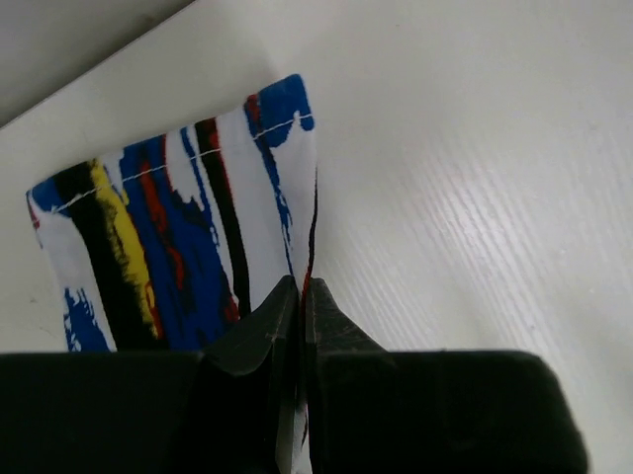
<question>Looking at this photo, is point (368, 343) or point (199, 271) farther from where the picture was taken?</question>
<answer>point (199, 271)</answer>
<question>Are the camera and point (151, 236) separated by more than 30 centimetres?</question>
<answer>no</answer>
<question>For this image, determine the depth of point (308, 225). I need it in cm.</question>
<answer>roughly 16.1 centimetres</answer>
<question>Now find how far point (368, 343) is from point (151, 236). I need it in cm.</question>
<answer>roughly 12.2 centimetres</answer>
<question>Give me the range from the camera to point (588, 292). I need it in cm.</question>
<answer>roughly 18.2 centimetres</answer>
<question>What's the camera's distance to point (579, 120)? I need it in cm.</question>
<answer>roughly 16.3 centimetres</answer>
